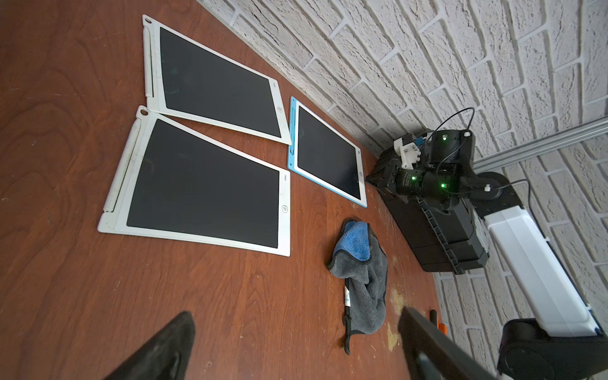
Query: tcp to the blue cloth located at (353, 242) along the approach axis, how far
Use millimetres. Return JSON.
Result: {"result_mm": 294}
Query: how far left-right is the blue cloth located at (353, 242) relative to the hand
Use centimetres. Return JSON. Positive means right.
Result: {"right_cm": 11.3}
